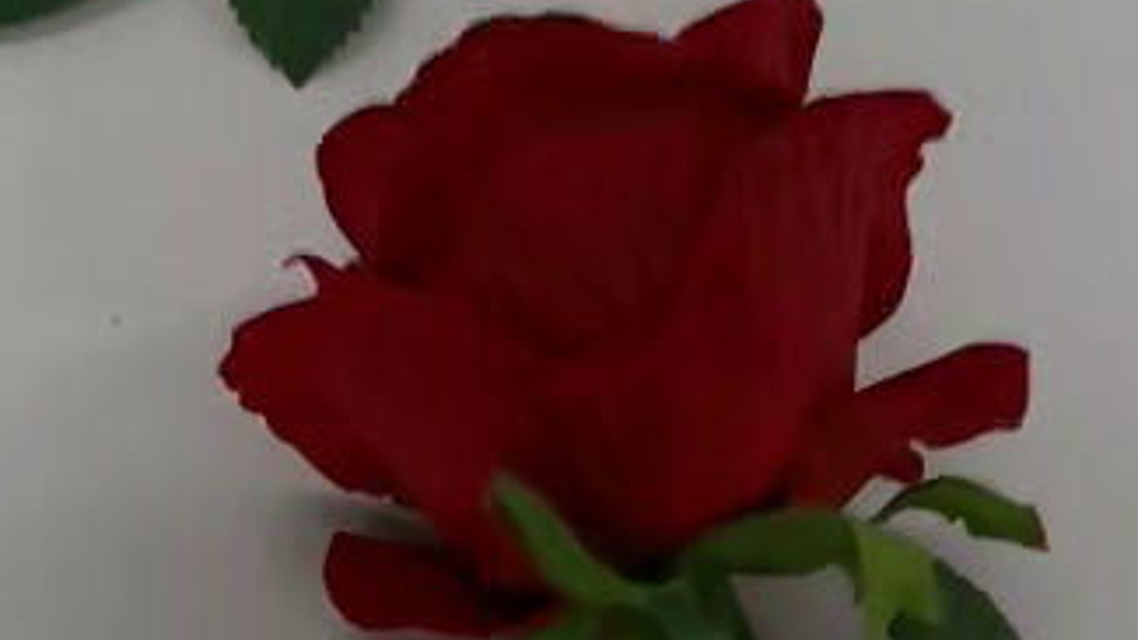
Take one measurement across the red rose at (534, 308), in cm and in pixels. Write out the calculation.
True size ≈ 8.5 cm
Endpoints: (252, 411), (917, 170)
Size in pixels = √((917 − 252)² + (411 − 170)²) = 707 px
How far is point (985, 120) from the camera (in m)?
0.232
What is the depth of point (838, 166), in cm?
14.2
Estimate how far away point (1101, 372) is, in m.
0.214
